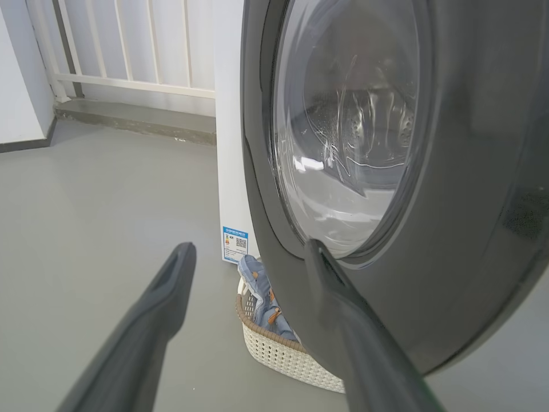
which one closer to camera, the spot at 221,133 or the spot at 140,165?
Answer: The spot at 221,133
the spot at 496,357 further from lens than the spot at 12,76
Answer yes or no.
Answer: No
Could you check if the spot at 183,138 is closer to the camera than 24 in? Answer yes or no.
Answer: No
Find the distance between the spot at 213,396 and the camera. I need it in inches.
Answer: 18 in
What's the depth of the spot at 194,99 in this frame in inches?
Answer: 53 in
